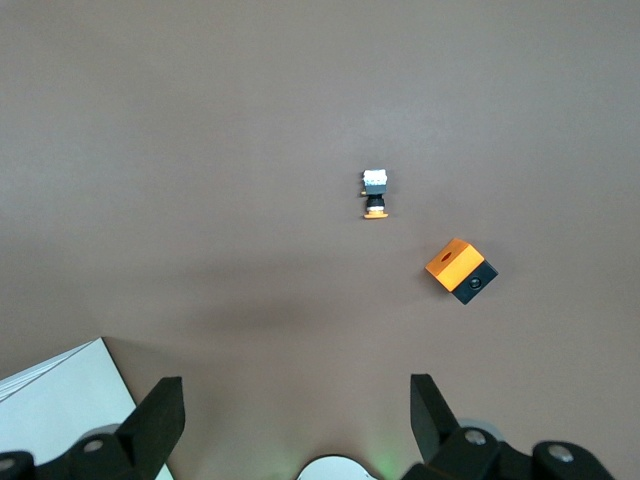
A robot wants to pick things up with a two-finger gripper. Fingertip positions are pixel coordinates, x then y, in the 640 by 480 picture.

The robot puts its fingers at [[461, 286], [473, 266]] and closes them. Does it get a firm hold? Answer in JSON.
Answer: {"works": false, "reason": "too_narrow"}

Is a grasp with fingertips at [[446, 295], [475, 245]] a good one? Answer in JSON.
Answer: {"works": true}

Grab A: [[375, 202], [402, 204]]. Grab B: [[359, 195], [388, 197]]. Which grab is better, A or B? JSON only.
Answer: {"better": "B", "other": "finger_hits_object"}

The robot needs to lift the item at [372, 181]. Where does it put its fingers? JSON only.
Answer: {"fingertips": [[358, 194], [390, 193]]}

